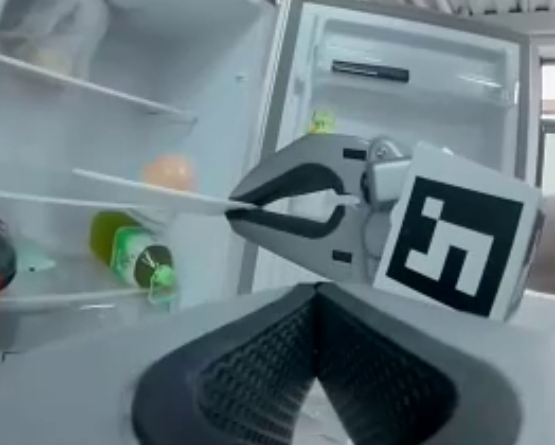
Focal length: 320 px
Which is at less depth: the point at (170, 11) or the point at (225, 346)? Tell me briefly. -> The point at (225, 346), by the look of it.
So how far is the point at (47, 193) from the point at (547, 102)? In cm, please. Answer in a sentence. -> It's about 366.1 cm.
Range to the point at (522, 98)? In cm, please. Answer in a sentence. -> The point at (522, 98) sits about 43.7 cm away.
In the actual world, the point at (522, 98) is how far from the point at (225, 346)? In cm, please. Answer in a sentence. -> I get 61.5 cm.
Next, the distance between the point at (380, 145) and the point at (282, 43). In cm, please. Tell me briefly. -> Close to 42.6 cm.
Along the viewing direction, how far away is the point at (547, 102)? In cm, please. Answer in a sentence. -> That's 227.9 cm.
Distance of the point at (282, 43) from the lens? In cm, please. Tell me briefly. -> 50.3 cm, roughly.
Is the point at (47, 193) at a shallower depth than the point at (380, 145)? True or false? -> False
